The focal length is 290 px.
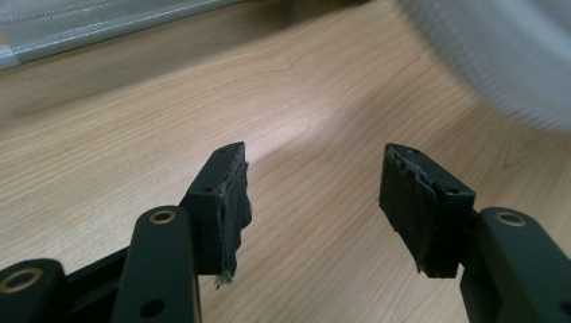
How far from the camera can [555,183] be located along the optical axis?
27.3 cm

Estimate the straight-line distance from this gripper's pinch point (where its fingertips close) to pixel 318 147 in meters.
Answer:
0.098

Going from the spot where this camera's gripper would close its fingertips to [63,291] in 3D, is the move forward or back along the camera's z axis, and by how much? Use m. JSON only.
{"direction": "back", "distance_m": 0.053}

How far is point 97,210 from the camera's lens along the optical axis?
0.493ft

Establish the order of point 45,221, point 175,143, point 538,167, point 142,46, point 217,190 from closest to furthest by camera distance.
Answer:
1. point 217,190
2. point 45,221
3. point 175,143
4. point 142,46
5. point 538,167

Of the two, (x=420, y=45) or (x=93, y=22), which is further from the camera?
(x=420, y=45)

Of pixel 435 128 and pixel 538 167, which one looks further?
pixel 538 167

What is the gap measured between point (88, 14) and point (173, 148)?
0.108 m

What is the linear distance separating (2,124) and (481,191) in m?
0.326

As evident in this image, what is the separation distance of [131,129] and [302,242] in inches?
4.81

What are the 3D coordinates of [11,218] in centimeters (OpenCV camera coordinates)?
(-13.0, 2.7, 13.8)

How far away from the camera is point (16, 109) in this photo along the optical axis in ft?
0.518

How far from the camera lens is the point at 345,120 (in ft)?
0.740

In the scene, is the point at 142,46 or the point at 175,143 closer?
the point at 175,143

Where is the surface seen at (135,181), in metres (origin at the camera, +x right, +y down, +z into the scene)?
(-0.083, 0.011, 0.162)

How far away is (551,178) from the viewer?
0.901 feet

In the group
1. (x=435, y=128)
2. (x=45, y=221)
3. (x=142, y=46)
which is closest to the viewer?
(x=45, y=221)

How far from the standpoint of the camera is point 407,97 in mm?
258

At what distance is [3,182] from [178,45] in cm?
12.9

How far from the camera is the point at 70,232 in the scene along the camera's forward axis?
14.3 centimetres

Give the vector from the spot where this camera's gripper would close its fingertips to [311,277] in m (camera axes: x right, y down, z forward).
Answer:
(0.005, 0.066, 0.058)

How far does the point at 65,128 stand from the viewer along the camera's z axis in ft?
0.529

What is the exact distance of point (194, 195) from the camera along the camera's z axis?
75 millimetres

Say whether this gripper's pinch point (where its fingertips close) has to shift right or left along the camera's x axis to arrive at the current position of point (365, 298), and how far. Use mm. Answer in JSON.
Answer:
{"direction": "right", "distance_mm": 38}

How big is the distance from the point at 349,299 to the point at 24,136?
0.200 m

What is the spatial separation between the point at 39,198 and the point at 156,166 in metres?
0.056

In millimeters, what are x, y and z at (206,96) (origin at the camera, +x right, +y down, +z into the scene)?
(-53, -44, 197)
